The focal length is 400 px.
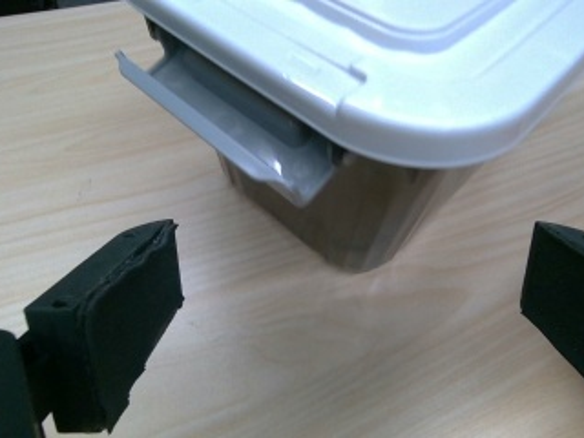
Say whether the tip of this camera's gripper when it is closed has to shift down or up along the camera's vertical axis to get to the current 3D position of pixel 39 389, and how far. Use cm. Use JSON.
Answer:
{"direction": "down", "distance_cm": 1.8}

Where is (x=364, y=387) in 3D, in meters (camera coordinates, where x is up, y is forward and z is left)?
(-0.083, 0.192, -0.036)

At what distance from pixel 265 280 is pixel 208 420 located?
0.243ft

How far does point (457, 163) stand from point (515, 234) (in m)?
0.170

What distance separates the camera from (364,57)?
0.369 ft

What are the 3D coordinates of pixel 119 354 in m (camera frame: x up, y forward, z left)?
(-0.024, 0.070, 0.030)

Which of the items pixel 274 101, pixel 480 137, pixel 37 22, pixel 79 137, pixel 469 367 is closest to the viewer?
pixel 480 137

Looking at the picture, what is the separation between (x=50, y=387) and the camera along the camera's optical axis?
0.064 metres

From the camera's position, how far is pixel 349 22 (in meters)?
0.124

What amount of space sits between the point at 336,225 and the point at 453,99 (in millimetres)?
94

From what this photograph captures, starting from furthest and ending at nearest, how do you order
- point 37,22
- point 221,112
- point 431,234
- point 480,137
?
1. point 37,22
2. point 431,234
3. point 221,112
4. point 480,137

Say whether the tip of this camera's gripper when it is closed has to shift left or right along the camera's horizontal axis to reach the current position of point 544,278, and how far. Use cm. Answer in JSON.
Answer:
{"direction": "right", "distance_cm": 3.8}

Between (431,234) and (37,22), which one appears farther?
(37,22)

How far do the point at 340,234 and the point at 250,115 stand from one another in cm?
7.6

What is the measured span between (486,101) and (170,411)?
0.182 m

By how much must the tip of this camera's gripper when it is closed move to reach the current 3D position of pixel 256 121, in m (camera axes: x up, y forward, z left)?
(0.042, 0.028, 0.029)

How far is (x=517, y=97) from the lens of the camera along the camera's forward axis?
0.103m

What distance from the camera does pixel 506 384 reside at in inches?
7.56

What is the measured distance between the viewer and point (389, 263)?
0.229 meters

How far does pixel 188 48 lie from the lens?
150 mm

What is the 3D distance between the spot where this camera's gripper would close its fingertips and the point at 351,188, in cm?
4.7

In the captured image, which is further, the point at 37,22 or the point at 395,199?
the point at 37,22

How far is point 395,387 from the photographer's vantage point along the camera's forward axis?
0.628 feet

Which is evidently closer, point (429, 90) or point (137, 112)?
point (429, 90)

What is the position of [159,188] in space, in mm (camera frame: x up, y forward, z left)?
(19, 257, 83)

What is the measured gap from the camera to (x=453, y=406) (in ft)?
0.612

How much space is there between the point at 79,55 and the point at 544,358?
0.391 metres
